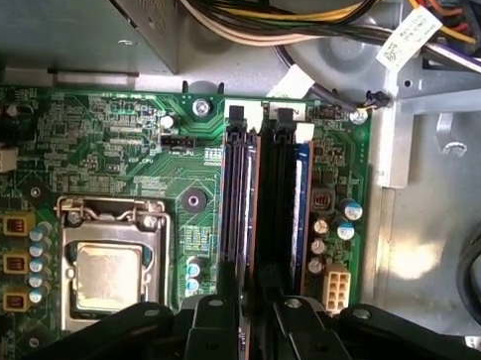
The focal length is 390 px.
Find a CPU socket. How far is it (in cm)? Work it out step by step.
Pixel: (115, 238)
Edges: (61, 263), (168, 263)
Size in pixels = 168 - 61 = 107 px
Actual size ≈ 5.0 cm
Distance from the camera = focal length · actual size / size in pixels = 390 · 5.0 / 107 = 18.2 cm
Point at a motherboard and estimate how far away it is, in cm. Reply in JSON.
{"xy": [58, 206], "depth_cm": 18.0}
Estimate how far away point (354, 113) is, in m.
0.179
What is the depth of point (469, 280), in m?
0.196
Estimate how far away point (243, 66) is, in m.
0.188
